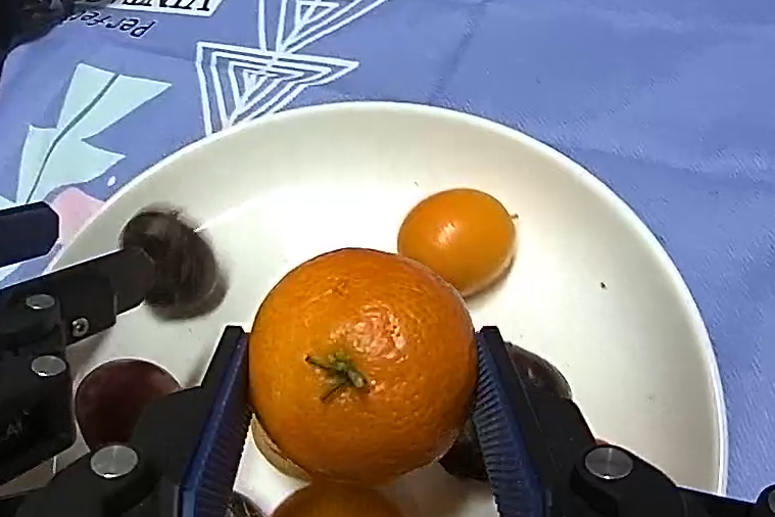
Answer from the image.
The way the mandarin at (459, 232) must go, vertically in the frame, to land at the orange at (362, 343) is down.
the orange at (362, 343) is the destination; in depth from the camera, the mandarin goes closer
